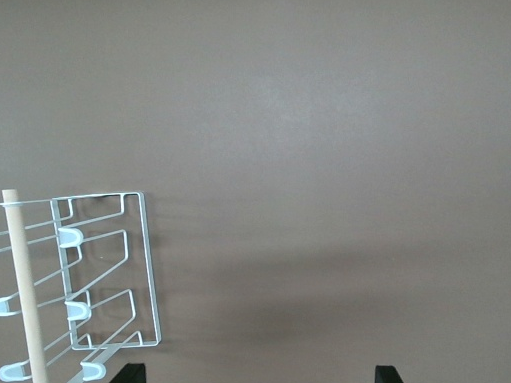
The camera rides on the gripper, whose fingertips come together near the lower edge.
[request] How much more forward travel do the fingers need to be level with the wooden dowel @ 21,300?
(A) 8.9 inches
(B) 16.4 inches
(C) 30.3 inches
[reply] (A)
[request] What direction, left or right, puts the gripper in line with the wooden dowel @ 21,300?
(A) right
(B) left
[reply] (B)
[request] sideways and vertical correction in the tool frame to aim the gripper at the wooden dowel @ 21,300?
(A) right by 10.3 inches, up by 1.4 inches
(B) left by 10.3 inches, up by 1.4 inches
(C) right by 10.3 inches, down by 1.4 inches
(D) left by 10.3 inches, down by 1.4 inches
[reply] (D)
